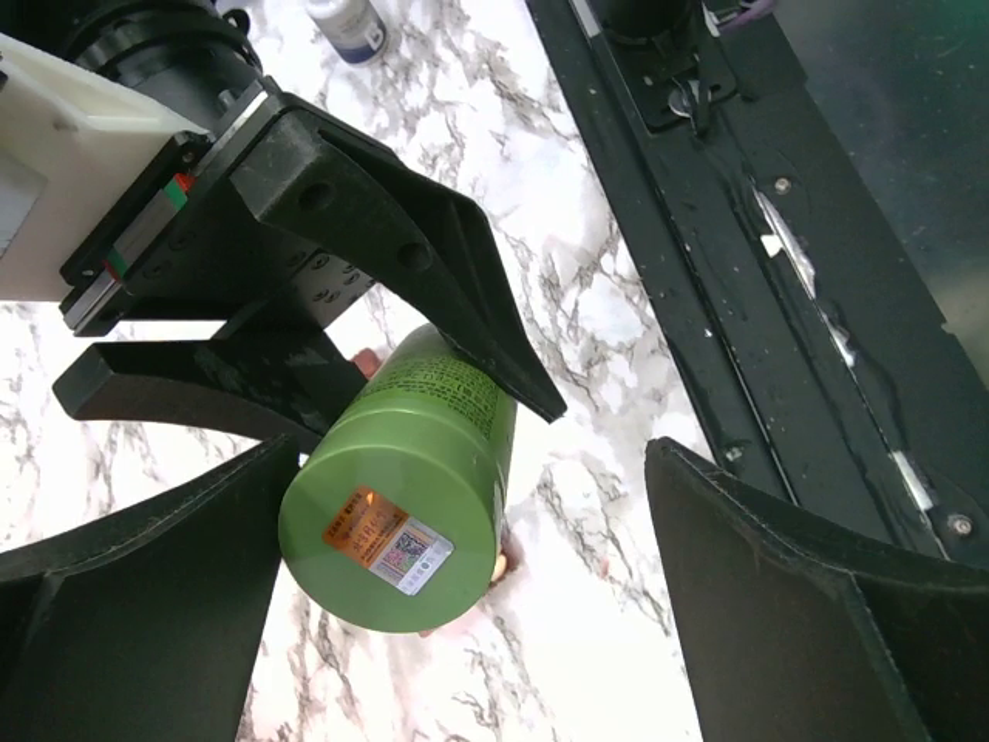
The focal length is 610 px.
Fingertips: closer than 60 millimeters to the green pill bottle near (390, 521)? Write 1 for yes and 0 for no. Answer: 1
